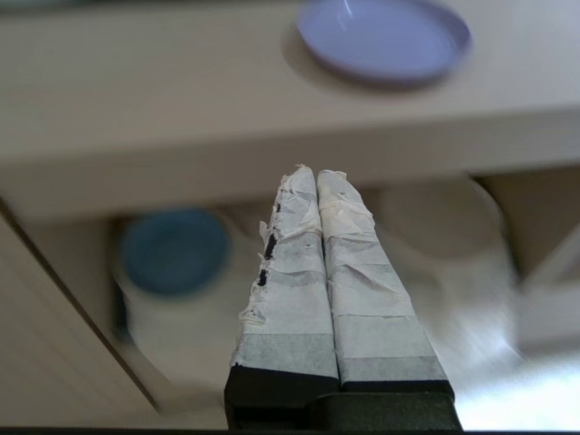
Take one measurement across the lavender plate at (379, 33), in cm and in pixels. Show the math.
Actual size ≈ 19.3 cm
Edge pixels: (299, 29), (470, 38)
Size in the image = √((470 - 299)² + (38 - 29)²) = 171 px
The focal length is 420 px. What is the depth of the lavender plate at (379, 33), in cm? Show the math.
Depth = focal length × actual size / size in the image = 420 × 19.3 / 171 = 47.4 cm
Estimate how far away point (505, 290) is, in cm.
82.7
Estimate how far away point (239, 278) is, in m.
0.769
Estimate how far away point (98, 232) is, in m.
0.700
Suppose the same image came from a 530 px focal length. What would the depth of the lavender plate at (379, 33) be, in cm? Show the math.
Depth = focal length × actual size / size in the image = 530 × 19.3 / 171 = 59.8 cm
